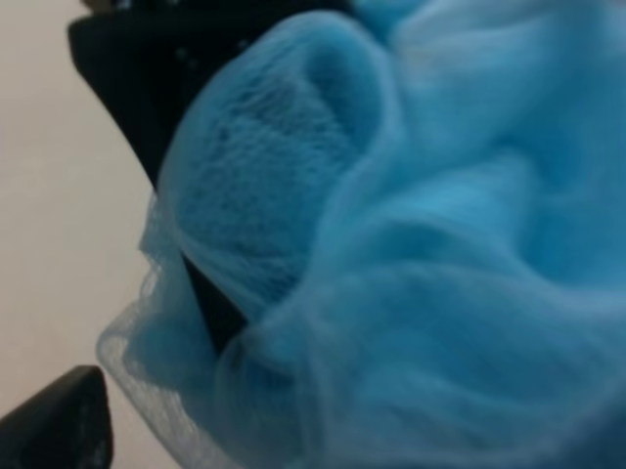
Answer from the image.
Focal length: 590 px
Q: Judging by depth only, is the spot at (79,453) nearer to the viewer than the spot at (16,140)? (Y/N)
A: Y.
Q: Could you estimate how far the spot at (17,388) is from the camera?
A: 34.3 centimetres.
Q: I want to know how far the spot at (17,388) is from the spot at (45,449).
A: 29.0 centimetres.
